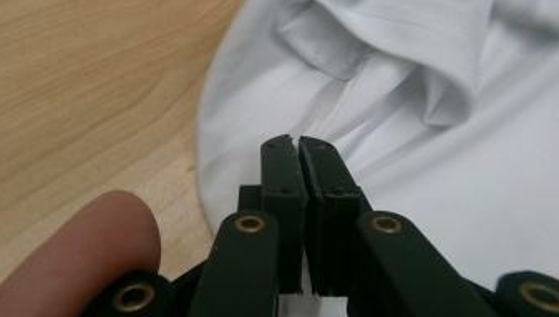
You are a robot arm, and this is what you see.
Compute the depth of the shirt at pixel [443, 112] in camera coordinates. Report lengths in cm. 12.0 centimetres
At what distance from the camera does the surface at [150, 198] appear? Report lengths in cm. 11.3 centimetres
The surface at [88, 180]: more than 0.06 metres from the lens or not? yes
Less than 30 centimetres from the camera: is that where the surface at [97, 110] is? yes
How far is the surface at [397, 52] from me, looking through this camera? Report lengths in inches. 4.4 inches
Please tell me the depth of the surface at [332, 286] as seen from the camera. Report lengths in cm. 7.8 centimetres
